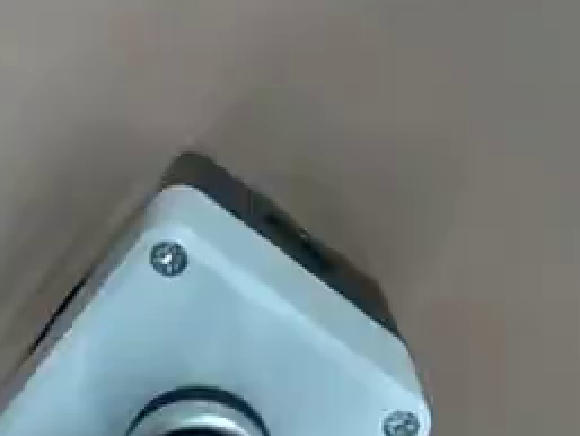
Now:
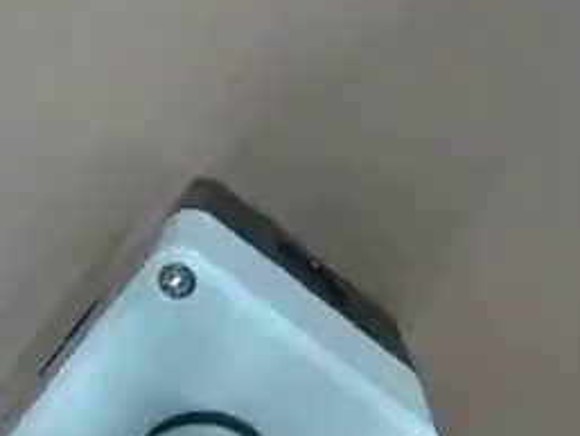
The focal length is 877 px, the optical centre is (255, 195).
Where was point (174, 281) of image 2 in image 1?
[166, 259]
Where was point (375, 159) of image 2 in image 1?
[361, 133]
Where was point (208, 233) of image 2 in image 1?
[199, 210]
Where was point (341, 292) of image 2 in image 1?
[329, 266]
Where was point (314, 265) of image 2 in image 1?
[302, 240]
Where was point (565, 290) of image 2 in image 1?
[549, 261]
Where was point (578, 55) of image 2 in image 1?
[563, 27]
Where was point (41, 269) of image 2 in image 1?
[27, 248]
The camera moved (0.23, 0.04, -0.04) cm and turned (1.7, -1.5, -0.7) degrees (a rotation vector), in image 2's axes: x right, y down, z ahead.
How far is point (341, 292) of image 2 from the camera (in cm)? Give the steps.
Match in image 1: (329, 266)
Lens distortion: small
With the camera's turn undone = (329, 266) rotated by (-1.7, 1.5, 0.7) degrees = (351, 294)
Parallax in x = 351 - 341 = 10 px
Pixels from centre = 351 - 255 = 96 px
Depth = (focal length * move right - pixels from centre * move ahead) / parallax = (877 * 0.23 - 96 * (-0.04)) / 10 = (201.71 - (-3.84)) / 10 = 205.55 / 10 = 20.6 cm
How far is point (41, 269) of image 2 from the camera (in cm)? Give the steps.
Match in image 1: (27, 248)
Lens distortion: small
With the camera's turn undone = (27, 248) rotated by (-1.7, 1.5, 0.7) degrees = (50, 271)
Parallax in x = 50 - 41 = 9 px, too small to triangulate
Estimated depth: about 23.3 cm
